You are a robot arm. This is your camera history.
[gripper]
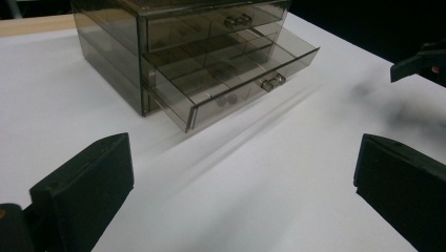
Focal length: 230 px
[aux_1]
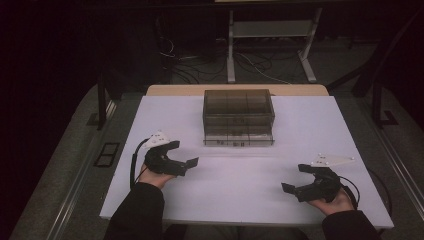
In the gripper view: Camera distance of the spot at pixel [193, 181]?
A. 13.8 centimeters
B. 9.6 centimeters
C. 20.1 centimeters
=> C.
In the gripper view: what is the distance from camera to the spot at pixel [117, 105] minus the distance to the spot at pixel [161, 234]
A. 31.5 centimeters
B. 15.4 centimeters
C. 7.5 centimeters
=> C.
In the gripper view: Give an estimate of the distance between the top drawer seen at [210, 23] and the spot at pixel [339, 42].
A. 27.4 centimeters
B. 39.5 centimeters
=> B.
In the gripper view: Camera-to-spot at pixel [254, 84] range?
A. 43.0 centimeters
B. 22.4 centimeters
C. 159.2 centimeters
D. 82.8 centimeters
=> B.
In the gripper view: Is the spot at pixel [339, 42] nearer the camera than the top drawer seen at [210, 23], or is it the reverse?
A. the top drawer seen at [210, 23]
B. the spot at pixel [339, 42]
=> A.
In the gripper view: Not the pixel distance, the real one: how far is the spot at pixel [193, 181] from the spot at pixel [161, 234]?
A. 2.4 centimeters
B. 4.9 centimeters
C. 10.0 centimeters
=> B.
